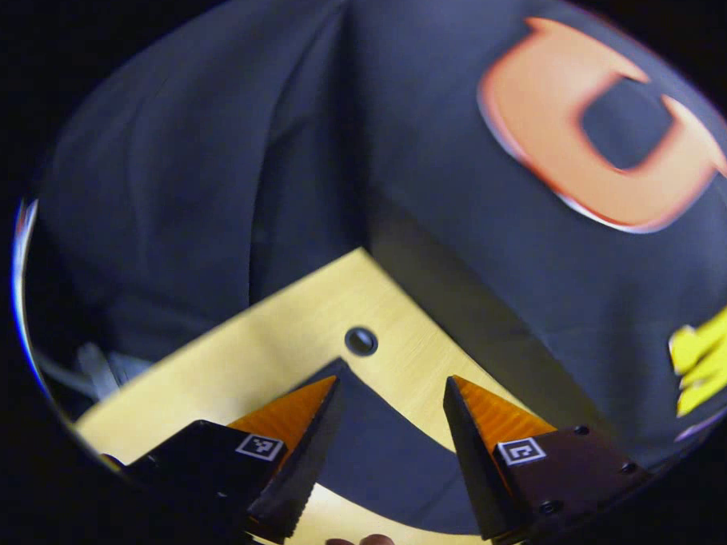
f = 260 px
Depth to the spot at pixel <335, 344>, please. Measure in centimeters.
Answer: 37.3
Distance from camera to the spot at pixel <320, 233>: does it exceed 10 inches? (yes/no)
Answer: Yes.
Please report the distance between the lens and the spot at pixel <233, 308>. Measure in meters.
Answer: 0.691
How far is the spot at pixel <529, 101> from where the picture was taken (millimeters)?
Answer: 167
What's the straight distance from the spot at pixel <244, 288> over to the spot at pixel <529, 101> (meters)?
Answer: 0.742
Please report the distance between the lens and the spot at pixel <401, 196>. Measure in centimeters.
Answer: 31.7
